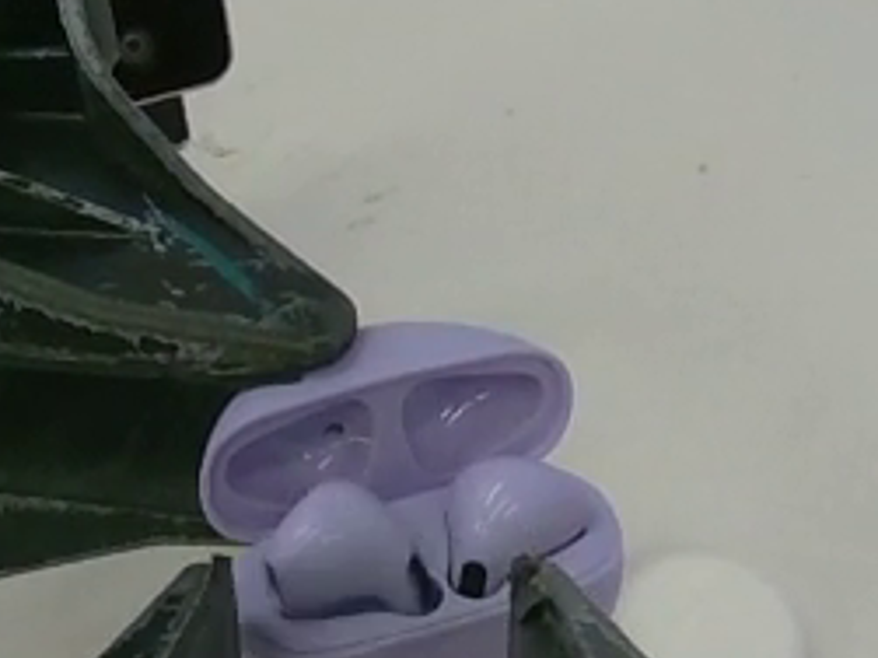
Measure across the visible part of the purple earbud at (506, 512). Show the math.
Physical span ≈ 1.7 cm
Opposite edges: (449, 550), (563, 476)
Span in the image = √((563 - 449)² + (550 - 476)²) = 136 px
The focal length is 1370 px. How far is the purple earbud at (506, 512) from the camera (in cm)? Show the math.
Distance = focal length · physical span / span in the image = 1370 · 1.7 / 136 = 17.1 cm
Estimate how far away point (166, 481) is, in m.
0.176
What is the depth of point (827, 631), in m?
0.351
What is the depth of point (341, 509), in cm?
15.7
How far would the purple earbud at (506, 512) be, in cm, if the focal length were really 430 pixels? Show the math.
Distance = focal length · physical span / span in the image = 430 · 1.7 / 136 = 5.4 cm
